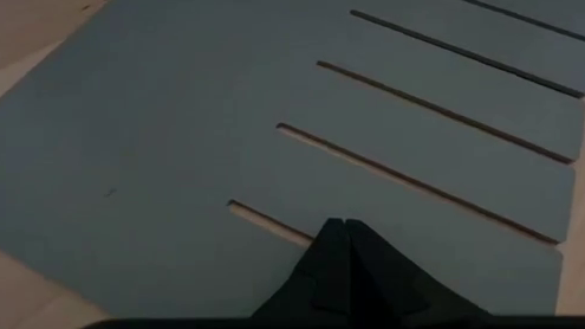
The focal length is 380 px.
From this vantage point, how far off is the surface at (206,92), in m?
0.129
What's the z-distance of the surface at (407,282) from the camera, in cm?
6.8
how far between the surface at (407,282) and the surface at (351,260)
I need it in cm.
1.7
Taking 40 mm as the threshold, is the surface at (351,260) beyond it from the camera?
Yes.
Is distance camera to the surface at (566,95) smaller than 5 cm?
No.
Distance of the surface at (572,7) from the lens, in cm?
15.5
